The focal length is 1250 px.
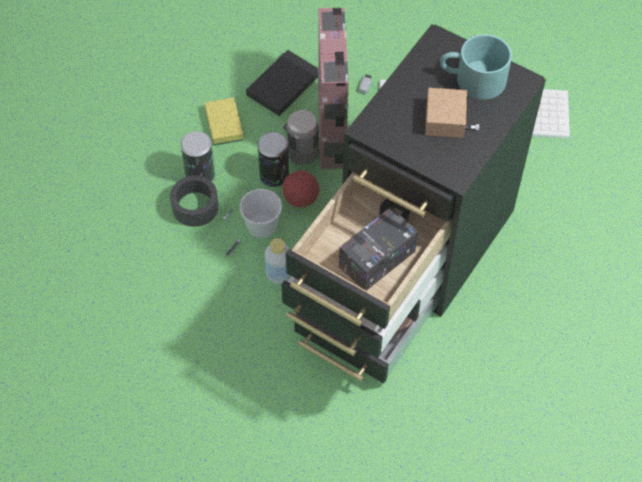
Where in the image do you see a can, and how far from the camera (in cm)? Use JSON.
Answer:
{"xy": [273, 158], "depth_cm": 265.5}

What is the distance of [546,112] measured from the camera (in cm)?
284.1

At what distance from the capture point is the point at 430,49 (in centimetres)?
237.4

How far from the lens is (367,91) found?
288.2cm

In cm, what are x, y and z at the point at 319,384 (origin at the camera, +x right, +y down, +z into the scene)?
(-0.2, 28.7, 250.0)

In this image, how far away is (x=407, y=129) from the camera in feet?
7.460

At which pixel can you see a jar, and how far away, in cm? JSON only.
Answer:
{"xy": [302, 137], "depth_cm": 269.4}

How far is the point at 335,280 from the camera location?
2223mm

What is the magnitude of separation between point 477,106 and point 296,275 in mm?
456

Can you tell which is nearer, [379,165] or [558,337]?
[379,165]

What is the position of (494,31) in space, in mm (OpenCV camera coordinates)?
(417, -502, 2990)

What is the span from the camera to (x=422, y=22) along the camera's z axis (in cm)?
300.4

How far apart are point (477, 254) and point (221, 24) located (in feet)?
2.905

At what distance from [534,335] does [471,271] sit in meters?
0.190

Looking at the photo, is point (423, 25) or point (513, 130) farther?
point (423, 25)

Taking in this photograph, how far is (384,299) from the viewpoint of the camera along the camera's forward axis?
2.285 meters

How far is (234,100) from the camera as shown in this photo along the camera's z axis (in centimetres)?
284.3

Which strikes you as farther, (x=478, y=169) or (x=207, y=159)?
(x=207, y=159)

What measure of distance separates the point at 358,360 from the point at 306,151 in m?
0.517
